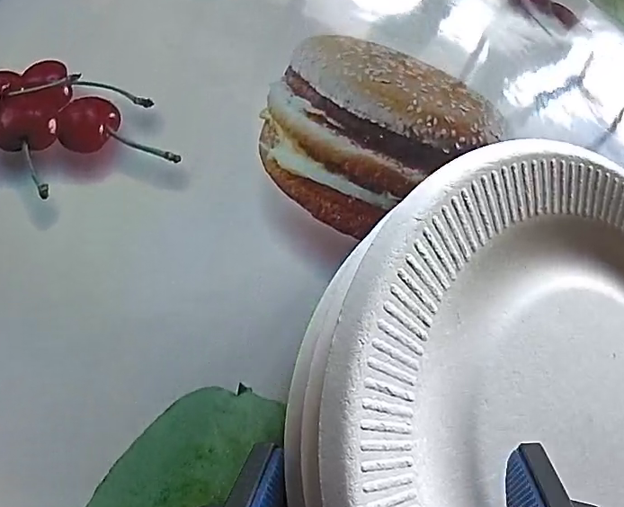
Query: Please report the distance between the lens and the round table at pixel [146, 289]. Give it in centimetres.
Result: 13.2 cm.
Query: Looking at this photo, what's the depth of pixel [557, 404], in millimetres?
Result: 138 mm.
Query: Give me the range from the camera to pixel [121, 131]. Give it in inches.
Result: 5.7 in.
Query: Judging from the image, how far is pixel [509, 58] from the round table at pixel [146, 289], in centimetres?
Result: 17.8 cm.
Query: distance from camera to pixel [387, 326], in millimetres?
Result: 115 mm.
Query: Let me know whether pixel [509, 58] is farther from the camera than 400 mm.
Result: Nope.
